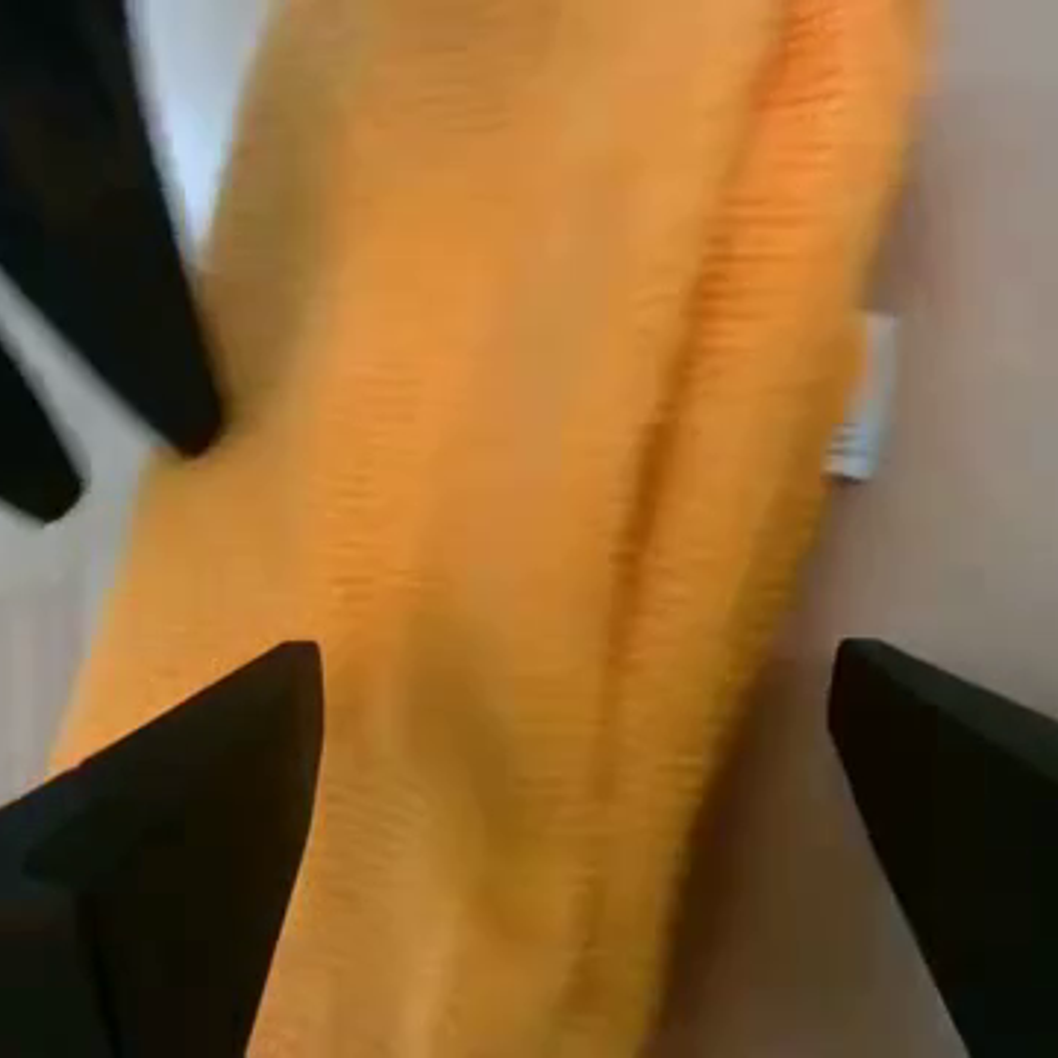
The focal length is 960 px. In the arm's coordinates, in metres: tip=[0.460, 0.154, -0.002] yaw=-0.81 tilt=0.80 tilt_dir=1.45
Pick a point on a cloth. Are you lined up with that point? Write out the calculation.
Cloth: pixel (545, 239)
Spot straight below the gripper: (609, 695)
Error right in the image ~ -0.003 m
Error up in the image ~ 0.054 m
Image right, in the arm's axes = (cos(yaw), sin(yaw)) = (cos(-0.81), sin(-0.81)) = (0.689, -0.724)
Image up, in the arm's axes = (-sin(yaw), cos(yaw)) = (0.724, 0.689)
Move = error right * image right + error up * image up = -0.003 * (0.689, -0.724) + 0.054 * (0.724, 0.689) = (0.037, 0.039) m
New position = tip + move = (0.460, 0.154) + (0.037, 0.039) = (0.497, 0.193) m
Length of the move = sqrt(0.037**2 + 0.039**2) = 0.054 m
Lined up (within 0.02 m)? 0.054 >= 0.02, so no
